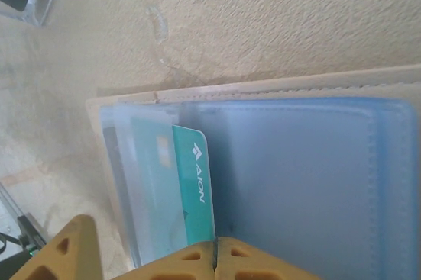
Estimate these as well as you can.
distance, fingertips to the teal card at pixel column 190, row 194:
2 centimetres
